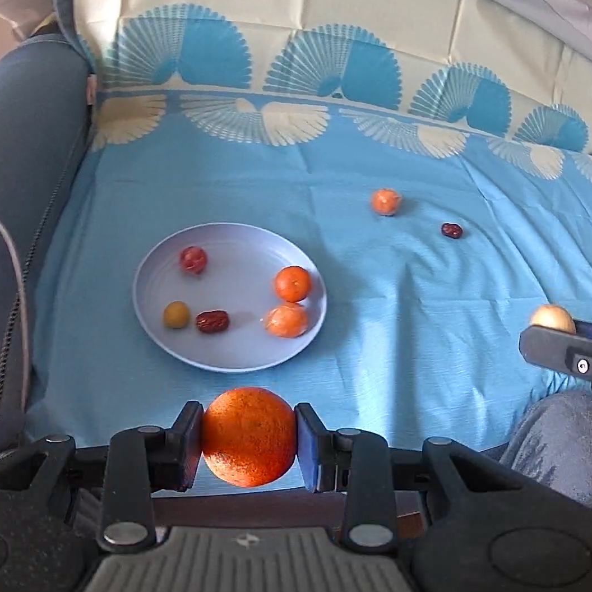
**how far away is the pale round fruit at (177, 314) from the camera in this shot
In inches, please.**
15.5 in

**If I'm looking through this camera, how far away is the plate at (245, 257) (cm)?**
46.4 cm

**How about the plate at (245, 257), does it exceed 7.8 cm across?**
yep

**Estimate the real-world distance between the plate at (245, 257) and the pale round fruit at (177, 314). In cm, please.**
11.4 cm

